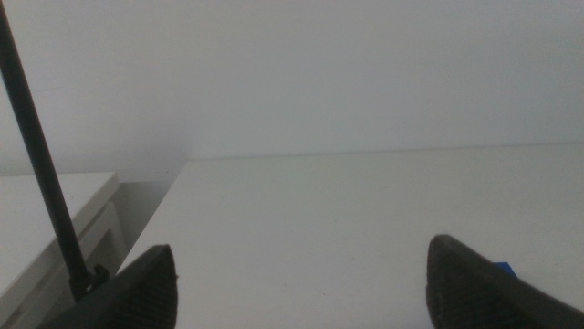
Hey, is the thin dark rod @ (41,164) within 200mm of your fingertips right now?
nope
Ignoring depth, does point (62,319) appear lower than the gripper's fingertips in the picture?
yep
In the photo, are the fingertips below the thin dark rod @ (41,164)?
yep
